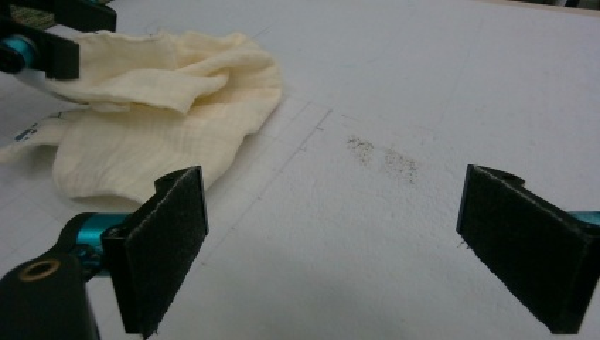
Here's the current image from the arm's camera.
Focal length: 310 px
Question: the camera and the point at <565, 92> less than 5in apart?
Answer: No.

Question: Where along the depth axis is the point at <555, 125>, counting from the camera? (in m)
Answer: About 0.208m.

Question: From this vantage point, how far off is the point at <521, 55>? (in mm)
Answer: About 269mm.

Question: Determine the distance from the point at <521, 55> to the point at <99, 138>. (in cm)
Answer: About 34.1cm.

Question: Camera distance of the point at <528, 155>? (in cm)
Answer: About 19.1cm.

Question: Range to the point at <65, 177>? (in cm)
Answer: About 18.3cm.

